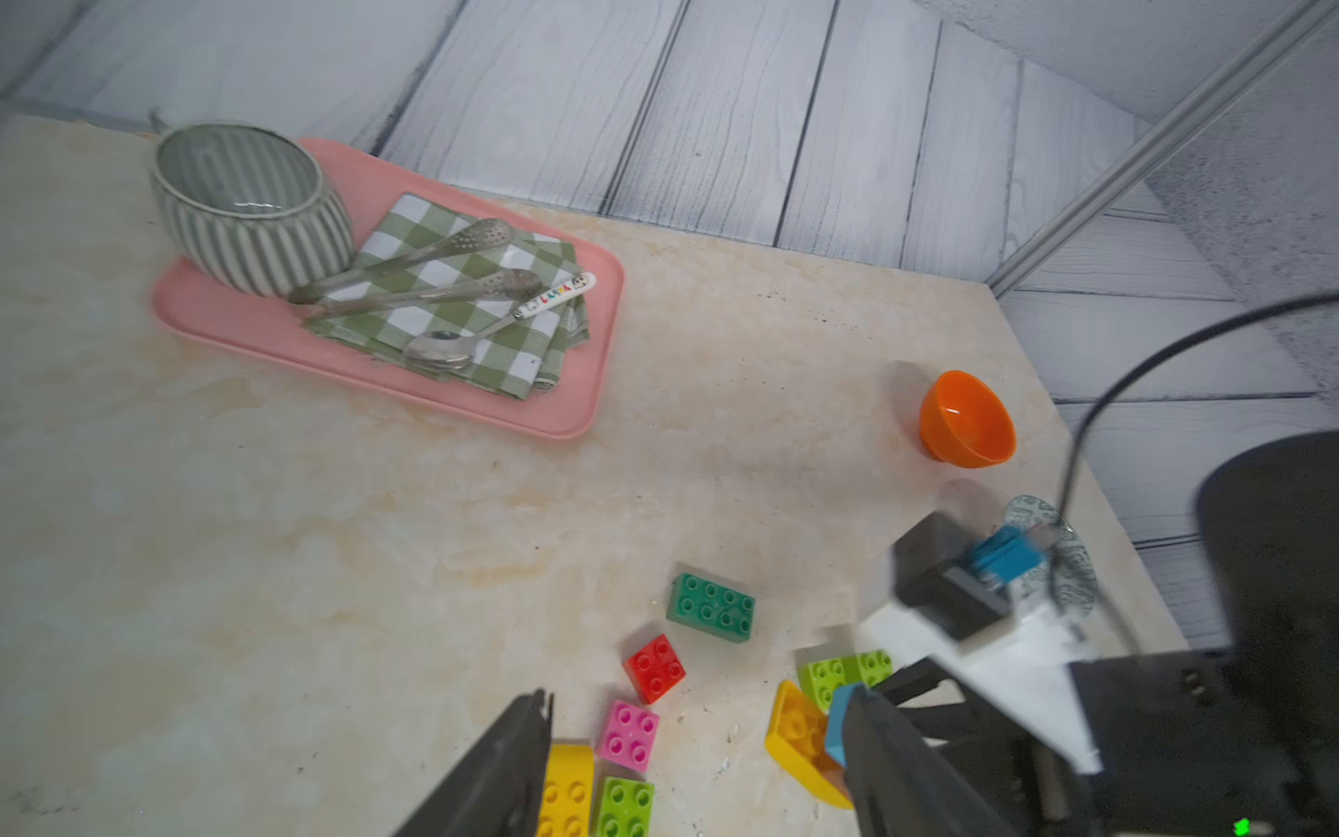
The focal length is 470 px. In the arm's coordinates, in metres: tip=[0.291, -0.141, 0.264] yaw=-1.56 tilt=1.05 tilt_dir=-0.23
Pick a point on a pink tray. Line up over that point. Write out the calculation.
Pink tray: pixel (216, 318)
Spot straight below the gripper: (538, 731)
Gap right in the picture: about -0.251 m
Gap up in the picture: about 0.231 m
Picture right, in the arm's axes = (cos(yaw), sin(yaw)) = (cos(-1.56), sin(-1.56)) = (0.011, -1.000)
Picture up, in the arm's axes = (-sin(yaw), cos(yaw)) = (1.000, 0.011)
Move = gap right * picture right + gap up * picture up = -0.251 * (0.011, -1.000) + 0.231 * (1.000, 0.011) = (0.228, 0.254) m
Goal = tip + move = (0.291, -0.141) + (0.228, 0.254) = (0.519, 0.113) m
Distance to move = sqrt(0.228^2 + 0.254^2) = 0.341 m
Lined up already (within 0.02 m)? 0.341 >= 0.02, so no
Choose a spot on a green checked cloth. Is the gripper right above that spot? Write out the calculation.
Green checked cloth: pixel (536, 348)
Spot straight below the gripper: (538, 731)
Gap right in the picture: about -0.043 m
Gap up in the picture: about 0.258 m
Picture right, in the arm's axes = (cos(yaw), sin(yaw)) = (cos(-1.56), sin(-1.56)) = (0.011, -1.000)
Picture up, in the arm's axes = (-sin(yaw), cos(yaw)) = (1.000, 0.011)
Move = gap right * picture right + gap up * picture up = -0.043 * (0.011, -1.000) + 0.258 * (1.000, 0.011) = (0.258, 0.046) m
Goal = tip + move = (0.291, -0.141) + (0.258, 0.046) = (0.549, -0.095) m
Distance to move = sqrt(0.258^2 + 0.046^2) = 0.262 m
Lined up (within 0.02 m)? 0.262 >= 0.02, so no
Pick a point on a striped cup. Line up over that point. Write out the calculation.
Striped cup: pixel (254, 218)
Spot straight below the gripper: (538, 731)
Gap right in the picture: about -0.217 m
Gap up in the picture: about 0.255 m
Picture right, in the arm's axes = (cos(yaw), sin(yaw)) = (cos(-1.56), sin(-1.56)) = (0.011, -1.000)
Picture up, in the arm's axes = (-sin(yaw), cos(yaw)) = (1.000, 0.011)
Move = gap right * picture right + gap up * picture up = -0.217 * (0.011, -1.000) + 0.255 * (1.000, 0.011) = (0.253, 0.220) m
Goal = tip + move = (0.291, -0.141) + (0.253, 0.220) = (0.544, 0.079) m
Distance to move = sqrt(0.253^2 + 0.220^2) = 0.335 m
Lined up already (within 0.02 m)? 0.335 >= 0.02, so no
